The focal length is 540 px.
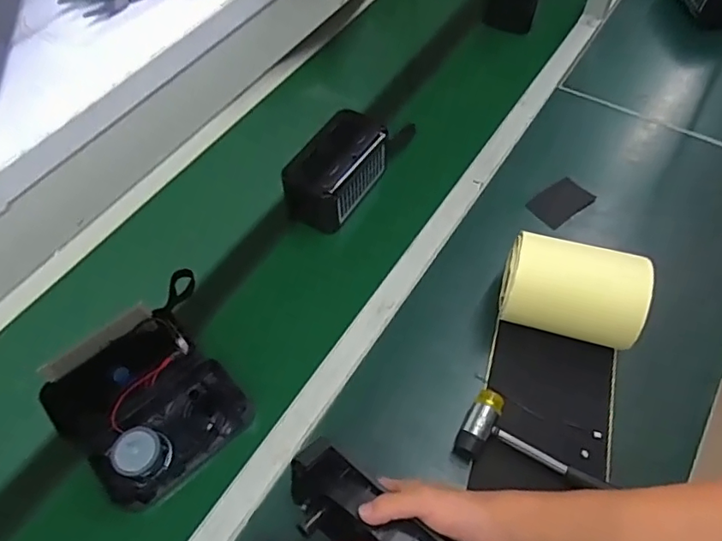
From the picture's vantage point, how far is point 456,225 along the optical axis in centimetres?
81.2

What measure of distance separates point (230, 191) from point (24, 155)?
67.6 centimetres

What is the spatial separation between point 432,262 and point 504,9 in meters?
0.60

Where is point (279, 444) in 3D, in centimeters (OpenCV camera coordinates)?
(-9.7, 20.9, 65.1)

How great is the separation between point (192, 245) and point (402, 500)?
0.54 meters

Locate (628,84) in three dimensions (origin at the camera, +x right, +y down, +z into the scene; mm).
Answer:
(609, -424, 1239)

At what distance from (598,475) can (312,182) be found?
0.51m

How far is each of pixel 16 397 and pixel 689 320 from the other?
3.052ft

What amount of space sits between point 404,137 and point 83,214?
67.2 centimetres

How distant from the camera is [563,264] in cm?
67.2

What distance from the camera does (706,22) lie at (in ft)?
3.54

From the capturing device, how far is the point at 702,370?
2.382ft

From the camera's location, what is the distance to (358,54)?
1.19 meters

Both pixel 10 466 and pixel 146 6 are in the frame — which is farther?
pixel 10 466

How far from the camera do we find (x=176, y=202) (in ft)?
2.78

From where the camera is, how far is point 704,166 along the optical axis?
0.91 meters

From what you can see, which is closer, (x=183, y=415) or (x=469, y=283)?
(x=183, y=415)

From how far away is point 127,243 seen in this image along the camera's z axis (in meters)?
0.81

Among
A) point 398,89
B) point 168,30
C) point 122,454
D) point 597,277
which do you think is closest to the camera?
point 168,30

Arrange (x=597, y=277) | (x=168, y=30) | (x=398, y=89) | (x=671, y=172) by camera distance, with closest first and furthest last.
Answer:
(x=168, y=30) → (x=597, y=277) → (x=671, y=172) → (x=398, y=89)

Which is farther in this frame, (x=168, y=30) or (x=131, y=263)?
(x=131, y=263)

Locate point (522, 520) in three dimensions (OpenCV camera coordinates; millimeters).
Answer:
(131, 202, 440)

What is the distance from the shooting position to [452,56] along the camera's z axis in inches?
41.94
